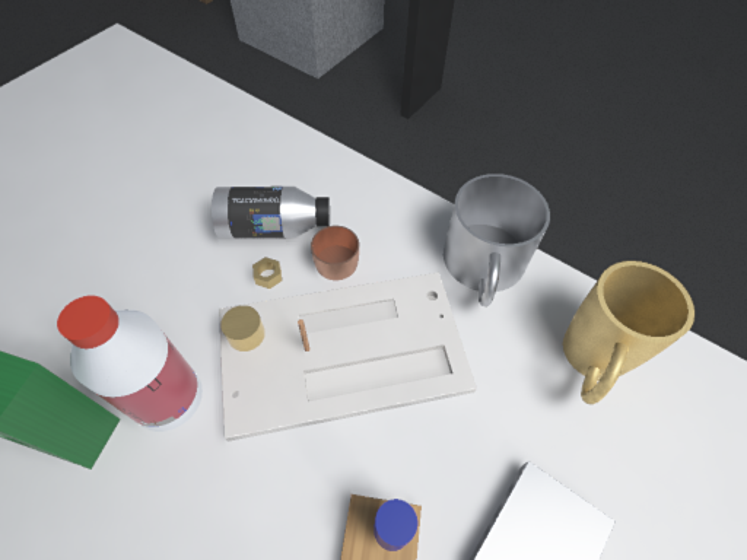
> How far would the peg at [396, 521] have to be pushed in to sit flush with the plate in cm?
Approx. 6 cm.
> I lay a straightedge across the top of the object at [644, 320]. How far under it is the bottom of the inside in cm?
Approx. 9 cm.
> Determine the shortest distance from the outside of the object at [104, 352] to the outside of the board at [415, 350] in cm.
Approx. 2 cm.
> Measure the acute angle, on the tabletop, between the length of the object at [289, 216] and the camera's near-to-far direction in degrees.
Approx. 87°.
